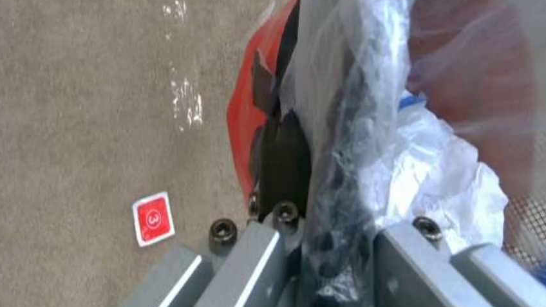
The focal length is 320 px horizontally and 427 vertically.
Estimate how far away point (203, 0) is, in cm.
52.0
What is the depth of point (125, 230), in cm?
43.6
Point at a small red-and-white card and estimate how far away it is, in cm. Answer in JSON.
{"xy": [152, 210], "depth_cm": 45.2}
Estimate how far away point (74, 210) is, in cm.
41.6
